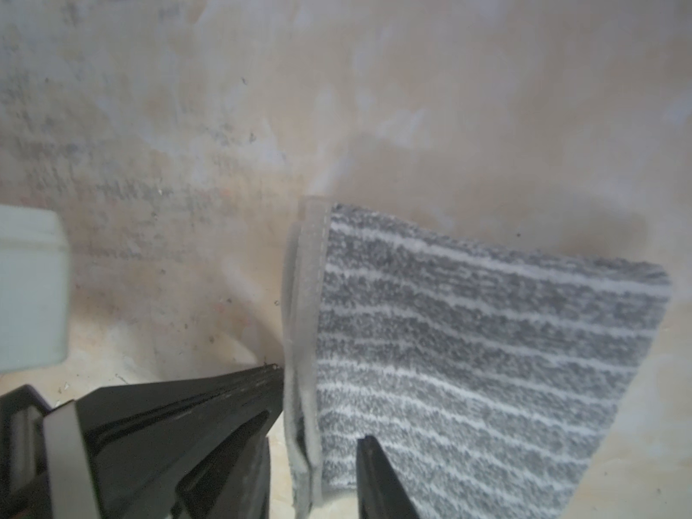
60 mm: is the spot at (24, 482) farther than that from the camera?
Yes.
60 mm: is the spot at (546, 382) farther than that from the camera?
Yes.
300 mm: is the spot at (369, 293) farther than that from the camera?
No.
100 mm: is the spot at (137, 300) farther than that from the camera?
Yes.
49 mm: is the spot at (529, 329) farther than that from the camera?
Yes.
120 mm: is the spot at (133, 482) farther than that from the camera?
No.
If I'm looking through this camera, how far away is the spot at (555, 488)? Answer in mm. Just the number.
121
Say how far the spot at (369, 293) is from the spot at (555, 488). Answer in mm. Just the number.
105
